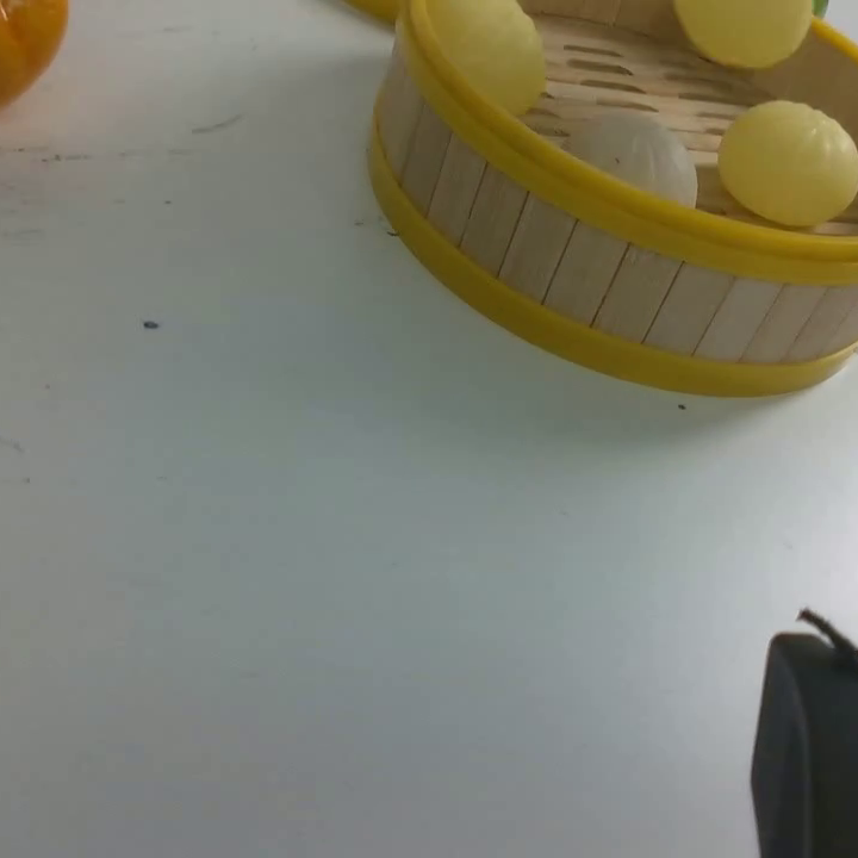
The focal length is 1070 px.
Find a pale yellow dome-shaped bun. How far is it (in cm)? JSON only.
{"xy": [788, 156], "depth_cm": 40.7}
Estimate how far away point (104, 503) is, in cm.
28.1
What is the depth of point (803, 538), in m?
0.35
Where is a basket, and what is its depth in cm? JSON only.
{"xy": [698, 299], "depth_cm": 35.3}
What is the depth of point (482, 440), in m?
0.34
